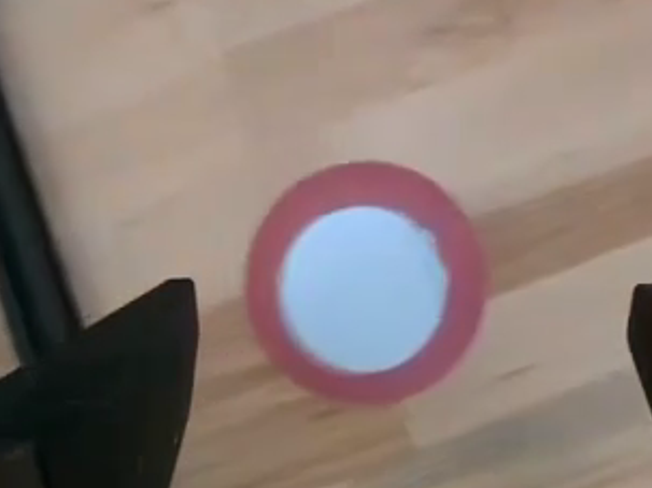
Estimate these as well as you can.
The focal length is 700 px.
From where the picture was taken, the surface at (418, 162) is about 27.8 centimeters away.
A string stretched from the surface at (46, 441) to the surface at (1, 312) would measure 24.8 centimeters.
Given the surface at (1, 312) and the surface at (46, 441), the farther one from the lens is the surface at (1, 312).
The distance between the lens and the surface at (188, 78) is 28.8 centimeters.
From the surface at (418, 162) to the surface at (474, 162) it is 2.3 centimeters.
